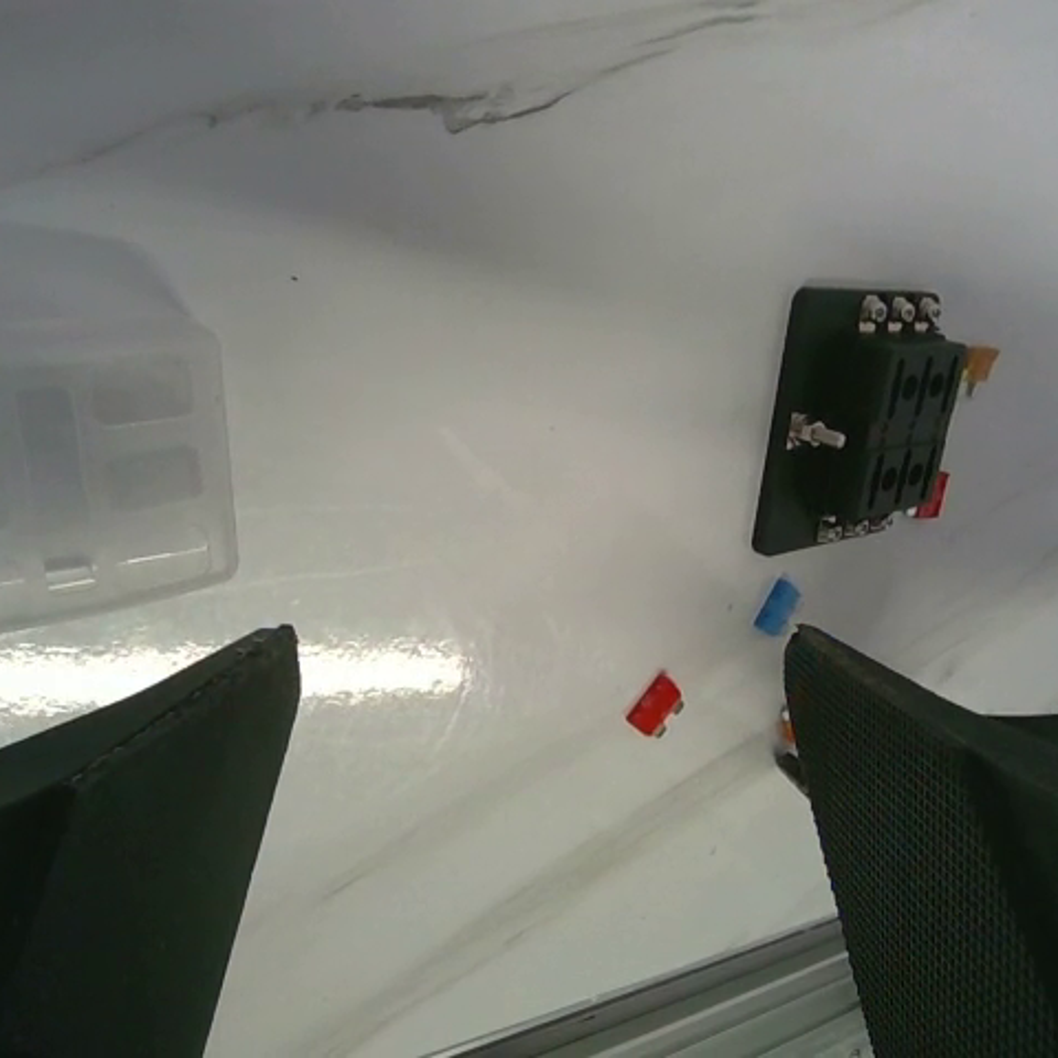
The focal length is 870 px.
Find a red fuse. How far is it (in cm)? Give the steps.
Position in the image: (660, 704)
Opposite edges: (639, 731), (676, 684)
Size in pixels = √((676 - 639)² + (731 - 684)²) = 60 px
Actual size ≈ 1.9 cm
Distance = focal length · actual size / size in pixels = 870 · 1.9 / 60 = 27.6 cm
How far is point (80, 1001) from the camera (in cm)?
8.2
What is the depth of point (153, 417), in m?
0.166
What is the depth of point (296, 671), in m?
0.148
